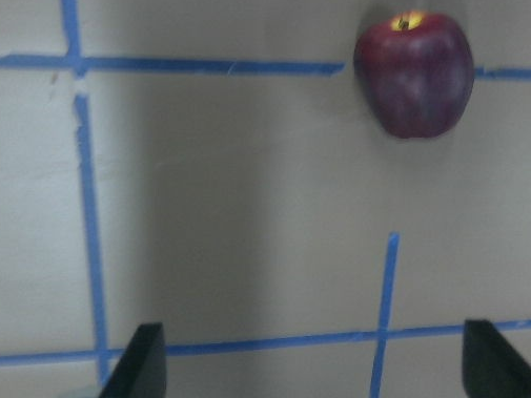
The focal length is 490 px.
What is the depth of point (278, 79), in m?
0.350
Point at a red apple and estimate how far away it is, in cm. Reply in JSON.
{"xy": [413, 62], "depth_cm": 29.6}
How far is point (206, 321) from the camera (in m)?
0.405
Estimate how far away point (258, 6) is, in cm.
33.2
